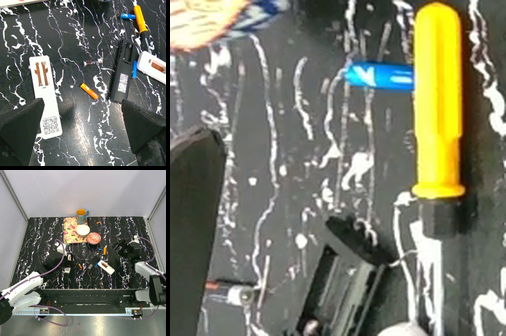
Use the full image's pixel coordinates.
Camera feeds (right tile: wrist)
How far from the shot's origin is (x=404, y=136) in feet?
0.920

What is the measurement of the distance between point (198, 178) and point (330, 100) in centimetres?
18.8

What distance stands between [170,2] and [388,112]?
126 mm

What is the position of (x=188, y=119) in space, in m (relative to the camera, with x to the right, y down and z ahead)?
(-0.088, -0.030, 0.411)

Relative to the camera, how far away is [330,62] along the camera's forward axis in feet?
1.032

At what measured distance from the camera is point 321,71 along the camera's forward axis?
319 mm

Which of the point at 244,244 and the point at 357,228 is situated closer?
the point at 357,228

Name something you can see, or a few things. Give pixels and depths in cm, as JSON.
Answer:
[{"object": "orange-handled screwdriver", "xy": [438, 100], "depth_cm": 24.7}]

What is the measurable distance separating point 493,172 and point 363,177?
7.0 cm

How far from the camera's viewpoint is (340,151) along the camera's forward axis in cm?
31.1

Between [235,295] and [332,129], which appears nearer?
[332,129]

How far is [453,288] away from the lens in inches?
10.41

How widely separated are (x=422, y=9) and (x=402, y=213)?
85 millimetres

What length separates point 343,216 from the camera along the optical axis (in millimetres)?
310

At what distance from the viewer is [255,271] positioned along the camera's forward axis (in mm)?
364

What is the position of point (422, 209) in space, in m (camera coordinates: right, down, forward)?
(0.033, 0.016, 0.258)

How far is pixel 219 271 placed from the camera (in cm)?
38.9
